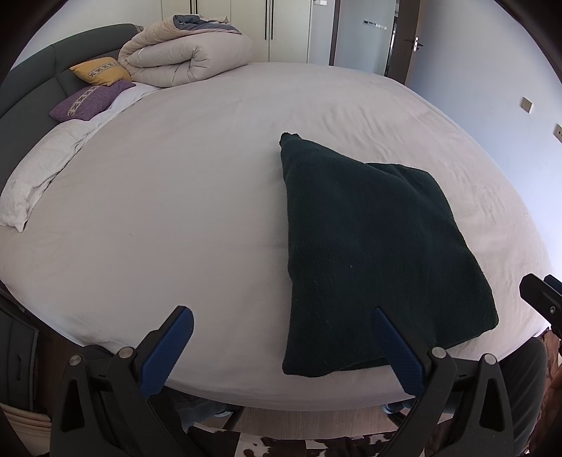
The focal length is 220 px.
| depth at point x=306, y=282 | 20 centimeters. |
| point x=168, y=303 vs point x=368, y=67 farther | Point x=368, y=67. |
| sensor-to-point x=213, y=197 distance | 32 centimeters. |
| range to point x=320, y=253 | 21 centimeters. |
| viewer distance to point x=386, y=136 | 46 centimeters. |
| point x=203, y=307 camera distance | 22 centimeters. |
